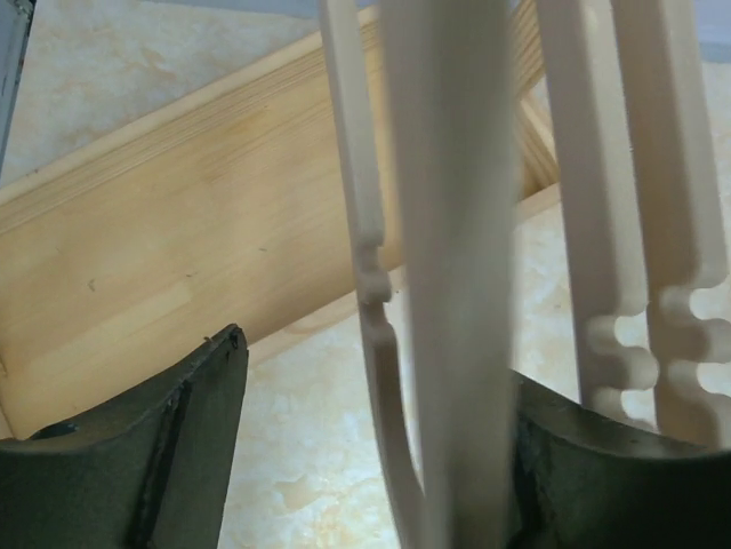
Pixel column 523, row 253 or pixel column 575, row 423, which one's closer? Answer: Pixel column 575, row 423.
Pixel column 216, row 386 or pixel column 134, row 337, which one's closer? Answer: Pixel column 216, row 386.
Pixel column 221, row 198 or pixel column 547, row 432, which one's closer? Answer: Pixel column 547, row 432.
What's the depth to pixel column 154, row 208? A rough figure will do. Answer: Approximately 18 inches.
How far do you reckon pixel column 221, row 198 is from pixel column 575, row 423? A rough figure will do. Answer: Approximately 17 inches.
